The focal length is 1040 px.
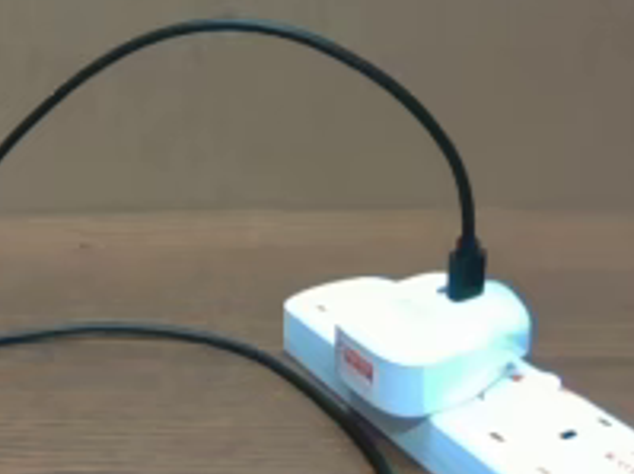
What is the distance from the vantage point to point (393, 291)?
1.425 feet

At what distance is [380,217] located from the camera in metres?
0.631

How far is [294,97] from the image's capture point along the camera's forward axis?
61.3 centimetres

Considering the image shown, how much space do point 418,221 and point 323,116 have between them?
0.081m

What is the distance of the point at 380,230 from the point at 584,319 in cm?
12.7

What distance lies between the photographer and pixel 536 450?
15.43 inches

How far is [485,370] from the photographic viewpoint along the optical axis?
0.414 metres

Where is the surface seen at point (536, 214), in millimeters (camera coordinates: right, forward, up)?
(120, 643, 12)

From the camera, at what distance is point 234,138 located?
2.031 feet

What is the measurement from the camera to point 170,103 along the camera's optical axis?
1.987 feet

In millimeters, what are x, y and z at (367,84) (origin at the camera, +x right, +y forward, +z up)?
(25, 616, 87)

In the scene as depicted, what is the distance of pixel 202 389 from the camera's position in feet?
1.489

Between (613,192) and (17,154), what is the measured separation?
0.347 m

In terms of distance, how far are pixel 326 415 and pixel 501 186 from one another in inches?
9.76

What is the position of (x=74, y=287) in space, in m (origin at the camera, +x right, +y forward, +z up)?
(-0.127, 0.535, -0.027)

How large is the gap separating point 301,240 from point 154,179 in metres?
0.097

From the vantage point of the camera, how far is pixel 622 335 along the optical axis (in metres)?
0.519
